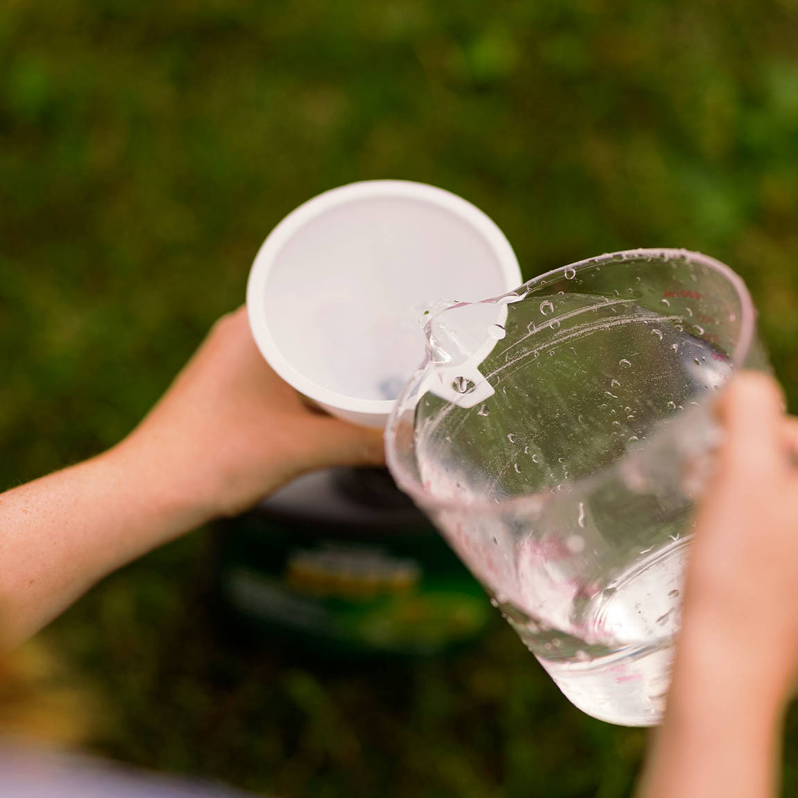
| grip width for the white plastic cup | 10.0cm. |
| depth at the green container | 64.5cm. |
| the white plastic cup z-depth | 50.5cm. |
